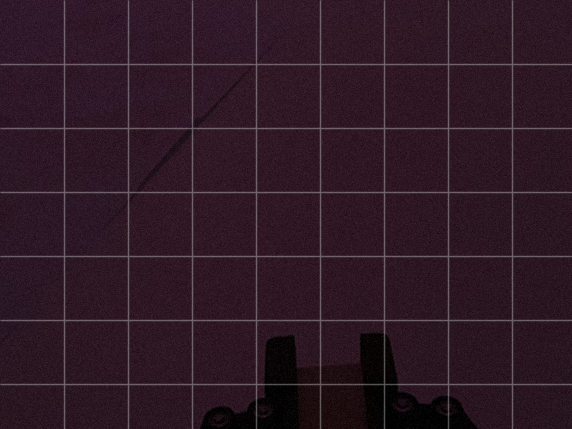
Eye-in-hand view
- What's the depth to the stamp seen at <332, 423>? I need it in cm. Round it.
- About 15 centimetres.
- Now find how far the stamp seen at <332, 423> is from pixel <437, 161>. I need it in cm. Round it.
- About 16 centimetres.
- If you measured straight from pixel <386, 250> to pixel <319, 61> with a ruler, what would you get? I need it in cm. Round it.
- About 11 centimetres.
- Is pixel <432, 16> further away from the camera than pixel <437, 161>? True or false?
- True.
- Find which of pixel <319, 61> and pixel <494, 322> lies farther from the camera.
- Pixel <319, 61>.
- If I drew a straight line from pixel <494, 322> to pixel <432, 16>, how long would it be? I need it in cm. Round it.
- About 19 centimetres.
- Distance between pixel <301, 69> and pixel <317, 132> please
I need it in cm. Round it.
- About 4 centimetres.
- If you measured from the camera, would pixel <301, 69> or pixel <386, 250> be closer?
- Pixel <386, 250>.
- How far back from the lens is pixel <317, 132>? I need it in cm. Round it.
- About 29 centimetres.
